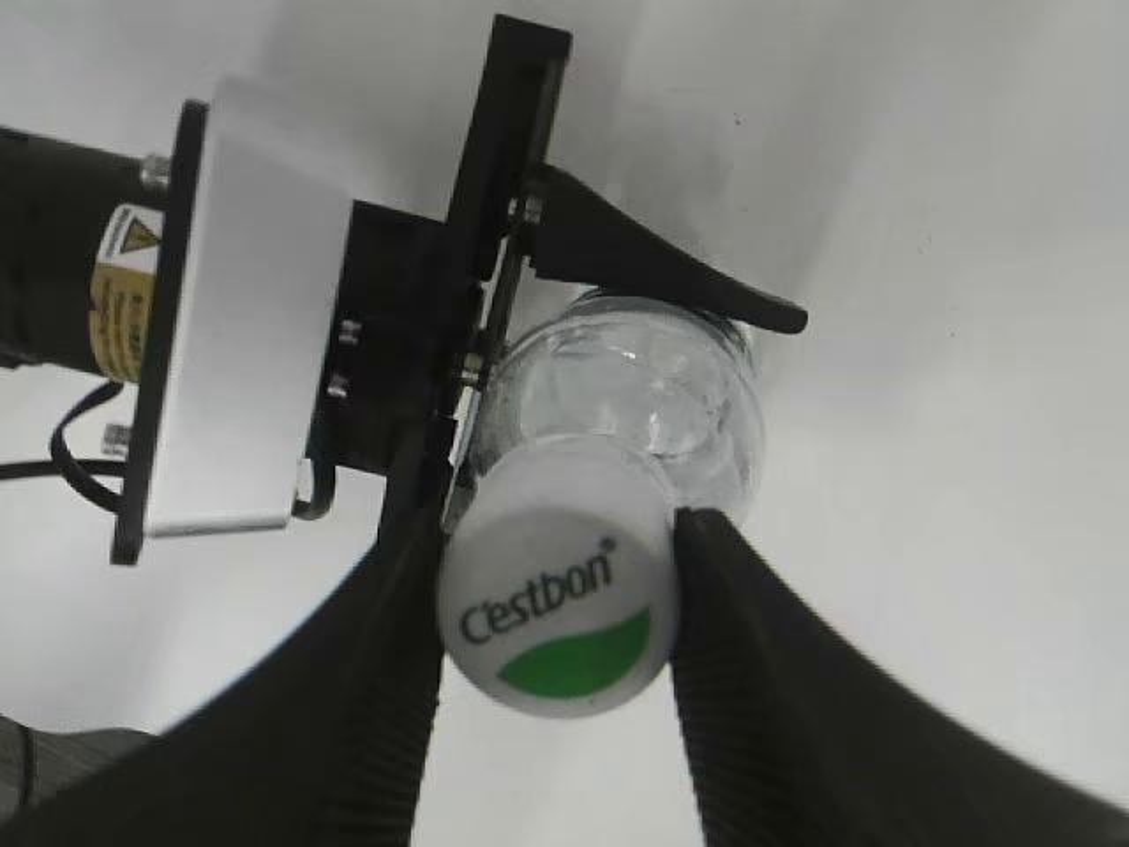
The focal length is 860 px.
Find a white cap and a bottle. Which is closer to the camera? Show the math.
White cap: pixel (558, 581), depth ≈ 9.8 cm
Bottle: pixel (621, 415), depth ≈ 15.9 cm
Depths: 9.8 < 15.9
Closer: white cap
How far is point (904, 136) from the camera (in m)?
0.253
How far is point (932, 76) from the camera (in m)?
0.248
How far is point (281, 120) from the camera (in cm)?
11.8
